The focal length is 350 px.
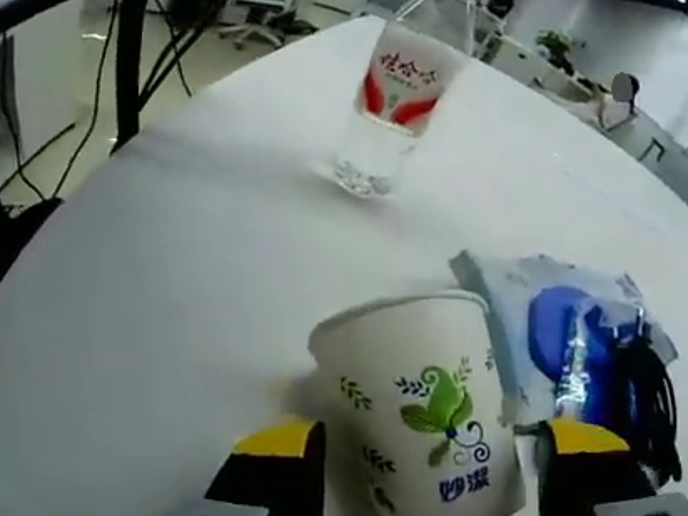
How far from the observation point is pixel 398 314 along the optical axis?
0.108 metres

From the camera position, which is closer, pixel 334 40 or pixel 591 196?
pixel 591 196

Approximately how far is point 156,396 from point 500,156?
423 mm

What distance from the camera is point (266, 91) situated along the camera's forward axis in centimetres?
33.2

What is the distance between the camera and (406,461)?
9.7 centimetres

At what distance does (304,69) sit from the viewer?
0.401m

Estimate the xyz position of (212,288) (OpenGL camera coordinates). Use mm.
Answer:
(-69, -14, -174)

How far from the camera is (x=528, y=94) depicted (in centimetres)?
79.2

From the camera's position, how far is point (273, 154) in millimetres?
261

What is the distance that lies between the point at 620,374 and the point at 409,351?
16.4 centimetres

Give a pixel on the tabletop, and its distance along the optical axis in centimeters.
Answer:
(186, 289), 16.9 centimeters

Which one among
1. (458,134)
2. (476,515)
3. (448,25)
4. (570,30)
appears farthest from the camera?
(570,30)

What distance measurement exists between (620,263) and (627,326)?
0.631 ft

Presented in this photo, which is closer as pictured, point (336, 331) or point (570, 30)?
point (336, 331)

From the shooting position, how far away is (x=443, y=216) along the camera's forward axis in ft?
0.878

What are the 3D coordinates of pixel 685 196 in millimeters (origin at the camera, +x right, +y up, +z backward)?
(1967, 412, -1335)

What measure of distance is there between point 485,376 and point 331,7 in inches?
203.31

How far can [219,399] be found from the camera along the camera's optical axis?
13.8 centimetres
